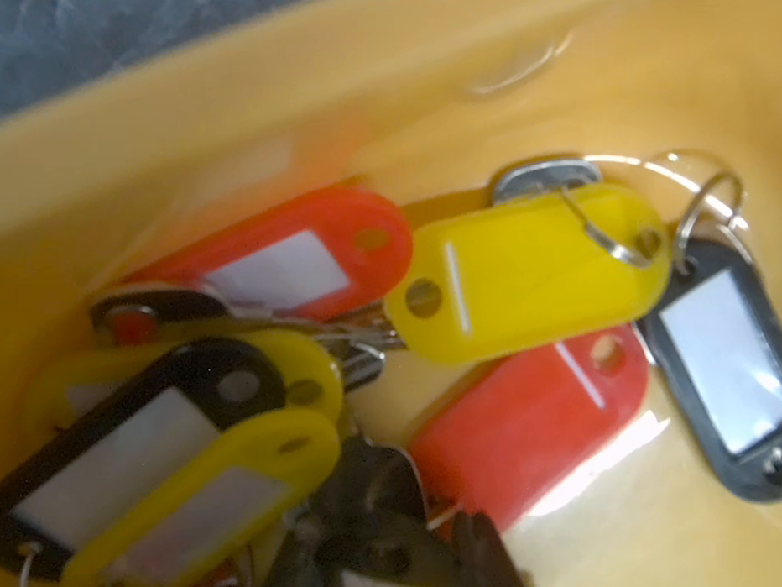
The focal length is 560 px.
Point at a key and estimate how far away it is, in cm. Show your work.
Pixel: (528, 277)
Opposite edges: (385, 310), (673, 233)
Size in pixels = √((673 − 385)² + (310 − 233)²) = 298 px
Real size ≈ 4.9 cm
Depth = focal length × real size / size in pixels = 560 × 4.9 / 298 = 9.2 cm
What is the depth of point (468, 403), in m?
0.096
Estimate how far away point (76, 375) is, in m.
0.088
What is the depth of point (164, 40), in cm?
9.5
